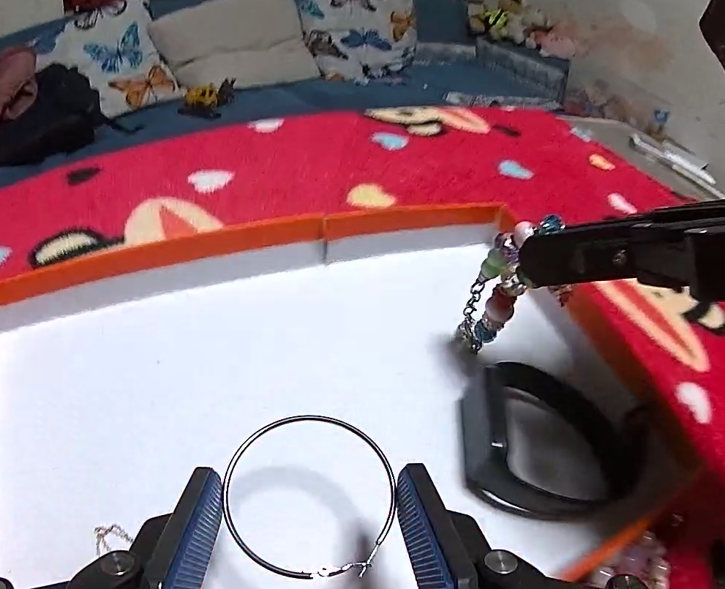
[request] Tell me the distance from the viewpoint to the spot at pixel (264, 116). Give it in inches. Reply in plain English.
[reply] Measured from the camera, the spot at pixel (264, 116) is 48.5 inches away.
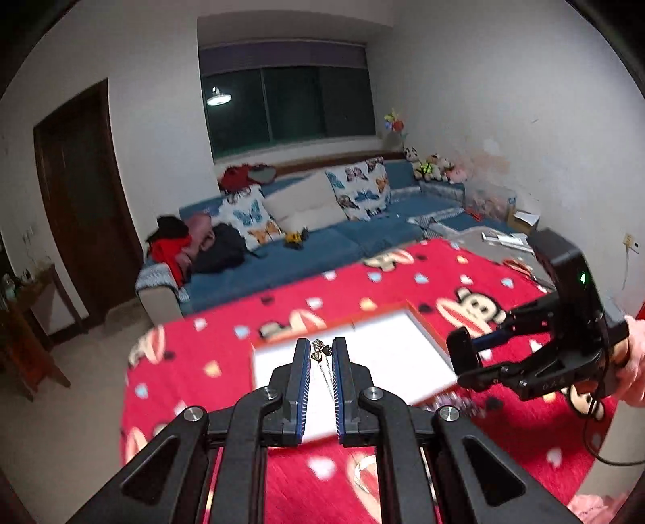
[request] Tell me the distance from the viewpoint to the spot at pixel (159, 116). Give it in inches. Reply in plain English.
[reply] Measured from the camera, the spot at pixel (159, 116) is 49.2 inches away.
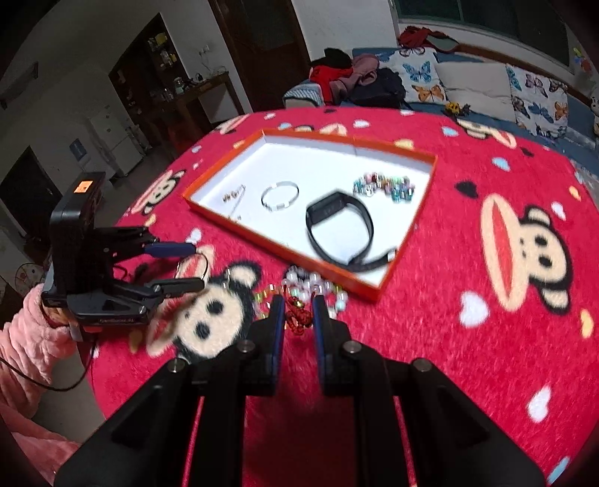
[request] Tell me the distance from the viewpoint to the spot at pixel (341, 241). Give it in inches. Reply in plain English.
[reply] Measured from the camera, the spot at pixel (341, 241) is 8.6 inches away.
